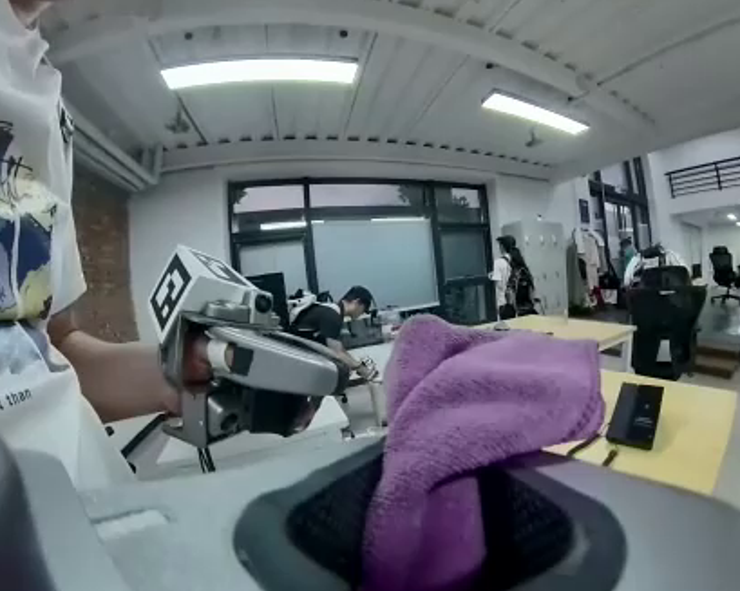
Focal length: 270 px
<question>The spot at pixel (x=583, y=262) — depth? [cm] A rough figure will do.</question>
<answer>The depth is 353 cm.</answer>
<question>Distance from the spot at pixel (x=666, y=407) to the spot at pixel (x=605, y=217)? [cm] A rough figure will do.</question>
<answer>About 580 cm apart.</answer>
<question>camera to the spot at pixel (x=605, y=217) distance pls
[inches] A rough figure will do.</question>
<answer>Roughly 166 in.</answer>
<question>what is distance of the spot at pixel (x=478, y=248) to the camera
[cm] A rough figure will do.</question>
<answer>Around 376 cm.</answer>
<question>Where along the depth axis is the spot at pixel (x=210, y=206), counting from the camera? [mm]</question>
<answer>The spot at pixel (x=210, y=206) sits about 2830 mm away.</answer>
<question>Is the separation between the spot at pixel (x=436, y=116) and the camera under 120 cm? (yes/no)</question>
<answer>no</answer>
